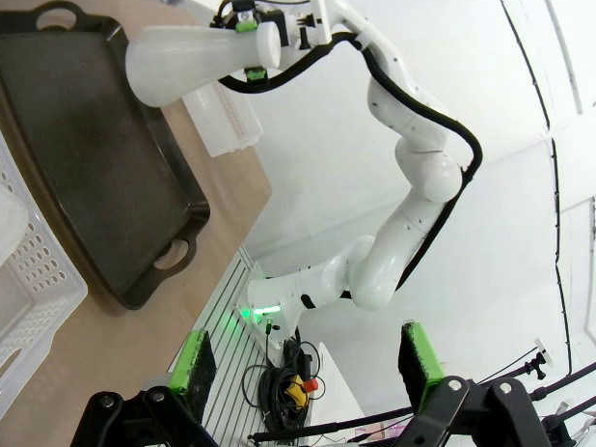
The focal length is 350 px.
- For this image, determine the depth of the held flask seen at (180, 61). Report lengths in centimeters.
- 34.3 centimeters
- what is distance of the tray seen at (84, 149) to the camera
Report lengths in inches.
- 14.7 inches
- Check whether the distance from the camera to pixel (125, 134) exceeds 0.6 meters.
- no
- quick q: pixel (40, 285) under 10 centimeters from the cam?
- no
